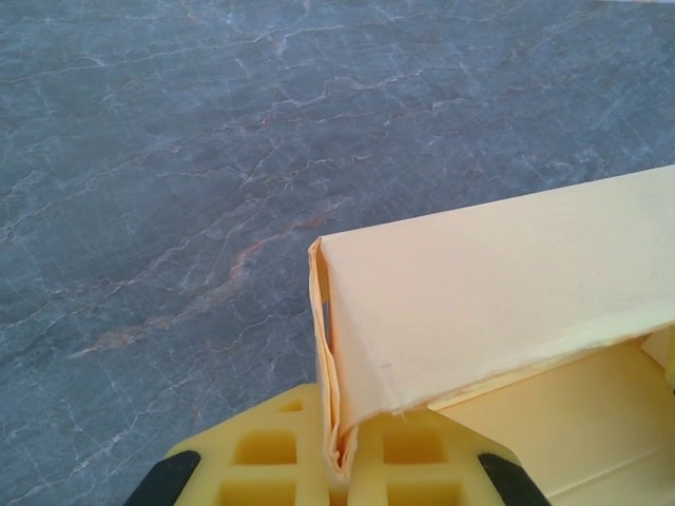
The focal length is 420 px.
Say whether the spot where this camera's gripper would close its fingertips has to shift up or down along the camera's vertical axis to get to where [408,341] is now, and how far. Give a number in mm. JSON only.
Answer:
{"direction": "up", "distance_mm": 21}

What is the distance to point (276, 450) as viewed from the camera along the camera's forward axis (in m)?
0.072

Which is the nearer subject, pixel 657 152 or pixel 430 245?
pixel 430 245

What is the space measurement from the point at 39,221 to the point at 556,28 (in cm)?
50.5

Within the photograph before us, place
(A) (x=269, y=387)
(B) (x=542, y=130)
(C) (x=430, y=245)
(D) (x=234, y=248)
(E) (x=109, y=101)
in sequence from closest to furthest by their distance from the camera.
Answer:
(C) (x=430, y=245) < (A) (x=269, y=387) < (D) (x=234, y=248) < (E) (x=109, y=101) < (B) (x=542, y=130)

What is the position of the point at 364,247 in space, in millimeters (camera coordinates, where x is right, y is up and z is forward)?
(6, 1, 80)

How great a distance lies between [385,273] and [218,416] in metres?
0.179

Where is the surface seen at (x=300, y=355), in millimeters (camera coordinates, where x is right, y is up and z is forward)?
(-19, -59, 240)

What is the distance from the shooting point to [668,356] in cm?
14.7

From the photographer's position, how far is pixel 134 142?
278mm

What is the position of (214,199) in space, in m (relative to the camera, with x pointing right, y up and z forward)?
(-0.077, 0.035, 0.271)

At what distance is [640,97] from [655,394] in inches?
15.02

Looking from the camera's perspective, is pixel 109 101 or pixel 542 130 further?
pixel 542 130

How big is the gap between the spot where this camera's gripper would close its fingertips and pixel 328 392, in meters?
0.020

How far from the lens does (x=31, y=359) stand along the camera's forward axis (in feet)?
0.696

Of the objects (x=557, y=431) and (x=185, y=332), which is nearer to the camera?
(x=557, y=431)

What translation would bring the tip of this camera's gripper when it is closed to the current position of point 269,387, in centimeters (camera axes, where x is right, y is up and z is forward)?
(-3.6, -3.9, 13.5)

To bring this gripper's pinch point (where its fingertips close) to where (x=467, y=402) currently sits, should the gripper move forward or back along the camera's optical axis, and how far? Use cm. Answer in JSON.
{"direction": "forward", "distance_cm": 5.2}

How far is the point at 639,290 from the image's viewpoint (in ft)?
0.239

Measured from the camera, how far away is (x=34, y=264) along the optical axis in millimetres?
232

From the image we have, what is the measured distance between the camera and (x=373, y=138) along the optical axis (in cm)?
32.0

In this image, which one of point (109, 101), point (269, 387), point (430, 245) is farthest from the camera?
point (109, 101)

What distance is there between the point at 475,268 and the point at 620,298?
0.98 inches

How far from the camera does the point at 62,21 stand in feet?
1.019

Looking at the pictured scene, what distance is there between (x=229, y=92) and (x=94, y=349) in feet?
0.664

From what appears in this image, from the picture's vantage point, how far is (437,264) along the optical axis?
0.077 meters

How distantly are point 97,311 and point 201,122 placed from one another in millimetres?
147
